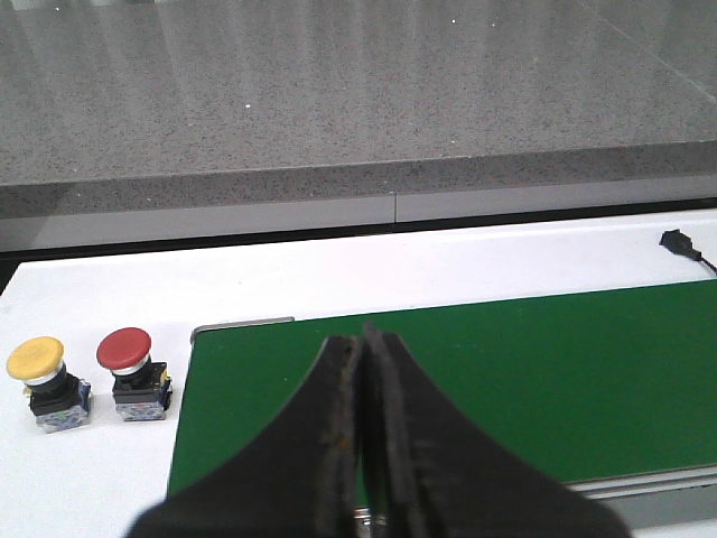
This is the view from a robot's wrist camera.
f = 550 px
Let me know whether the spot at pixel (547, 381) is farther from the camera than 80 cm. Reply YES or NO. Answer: NO
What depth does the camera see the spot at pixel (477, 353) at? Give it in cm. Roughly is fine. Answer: approx. 40 cm
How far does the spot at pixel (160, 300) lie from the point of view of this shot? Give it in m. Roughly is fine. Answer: approx. 0.55 m
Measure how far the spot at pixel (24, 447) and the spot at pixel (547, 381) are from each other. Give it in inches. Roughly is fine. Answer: approx. 16 in
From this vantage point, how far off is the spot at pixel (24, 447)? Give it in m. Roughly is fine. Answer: approx. 0.43 m
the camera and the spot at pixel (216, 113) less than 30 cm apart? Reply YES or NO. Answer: NO
